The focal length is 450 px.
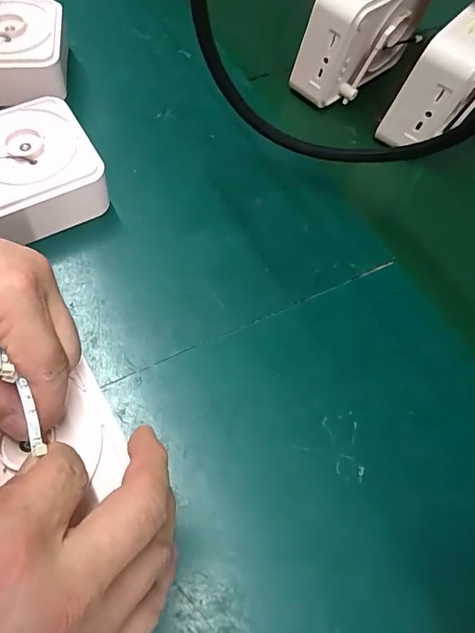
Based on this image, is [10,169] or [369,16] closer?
[10,169]

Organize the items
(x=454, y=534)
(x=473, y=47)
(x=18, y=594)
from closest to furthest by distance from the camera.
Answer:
(x=18, y=594), (x=454, y=534), (x=473, y=47)

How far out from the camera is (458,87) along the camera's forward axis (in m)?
0.36

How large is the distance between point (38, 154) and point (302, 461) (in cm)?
26.9

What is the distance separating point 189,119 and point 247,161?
67 mm

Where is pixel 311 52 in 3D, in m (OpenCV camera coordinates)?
(0.062, -0.235, 0.401)

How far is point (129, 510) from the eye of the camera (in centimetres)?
16.9

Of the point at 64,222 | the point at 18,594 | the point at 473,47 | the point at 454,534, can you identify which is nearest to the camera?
the point at 18,594

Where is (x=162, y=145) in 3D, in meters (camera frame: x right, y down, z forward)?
(-0.067, -0.147, 0.373)

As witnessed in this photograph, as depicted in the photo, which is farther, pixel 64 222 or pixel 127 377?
pixel 64 222

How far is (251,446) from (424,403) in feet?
0.38

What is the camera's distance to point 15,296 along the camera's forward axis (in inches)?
6.83

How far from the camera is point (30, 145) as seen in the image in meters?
0.30

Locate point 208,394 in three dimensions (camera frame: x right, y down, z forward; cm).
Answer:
(-2.1, 4.9, 28.9)

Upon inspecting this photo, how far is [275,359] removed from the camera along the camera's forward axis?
30.6cm

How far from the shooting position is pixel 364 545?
0.26 m

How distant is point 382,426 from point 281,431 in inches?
2.47

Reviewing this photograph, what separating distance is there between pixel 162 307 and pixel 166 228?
0.07 m

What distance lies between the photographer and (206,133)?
0.38 meters

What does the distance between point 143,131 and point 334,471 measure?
12.00 inches

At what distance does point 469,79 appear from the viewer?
1.138 feet

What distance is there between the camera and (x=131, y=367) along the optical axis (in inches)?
11.22

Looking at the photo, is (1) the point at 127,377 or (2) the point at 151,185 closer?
(1) the point at 127,377
